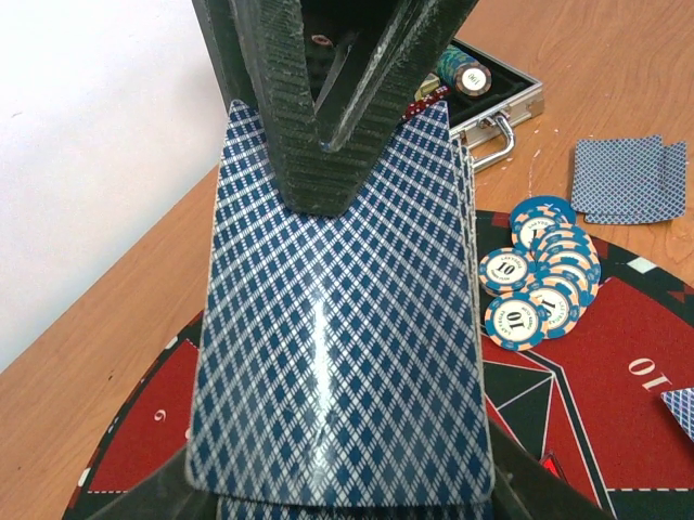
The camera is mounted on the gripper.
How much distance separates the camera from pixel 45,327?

21.3 inches.

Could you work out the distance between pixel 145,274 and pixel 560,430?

18.4 inches.

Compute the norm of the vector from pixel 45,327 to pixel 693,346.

25.9 inches.

